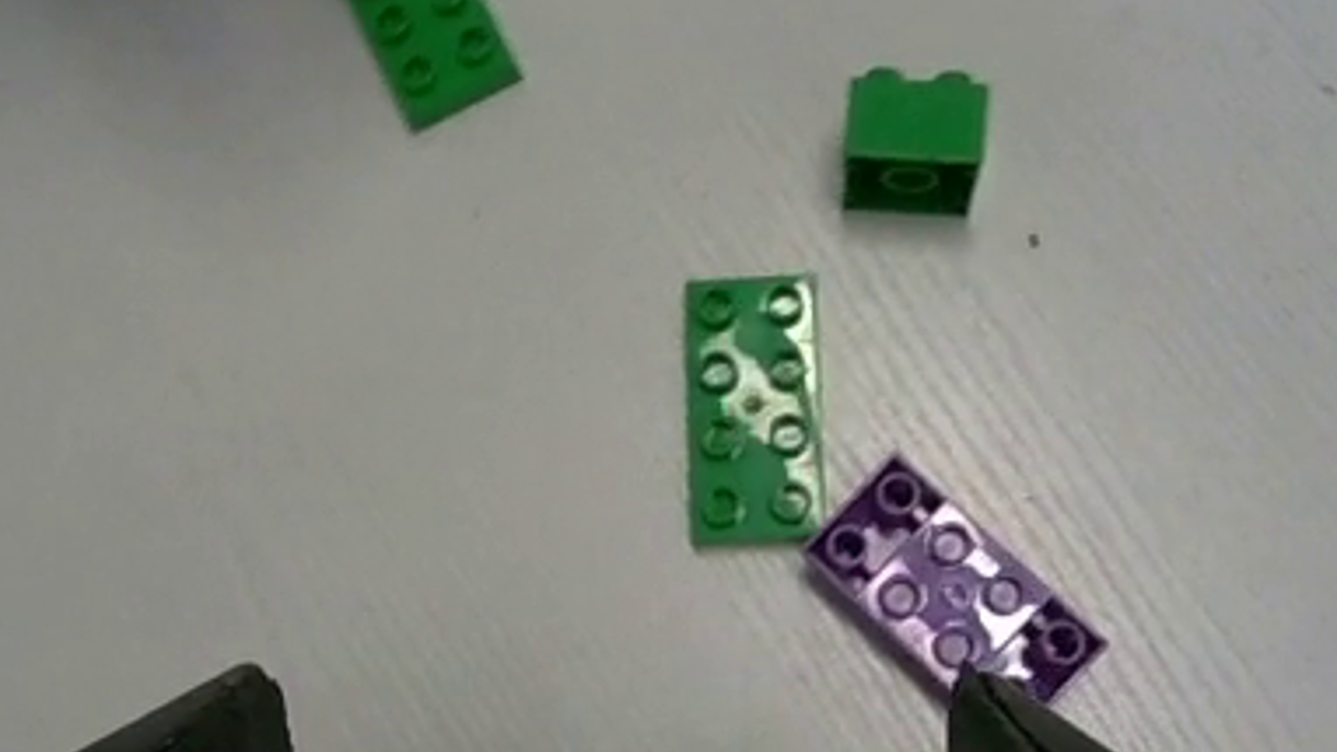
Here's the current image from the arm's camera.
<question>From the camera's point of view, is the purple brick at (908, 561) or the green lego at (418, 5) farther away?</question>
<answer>The green lego</answer>
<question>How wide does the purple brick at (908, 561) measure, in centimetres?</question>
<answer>3.1cm</answer>
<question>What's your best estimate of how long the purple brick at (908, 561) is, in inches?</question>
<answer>2.4in</answer>
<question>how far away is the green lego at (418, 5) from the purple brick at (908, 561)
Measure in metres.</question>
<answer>0.190m</answer>
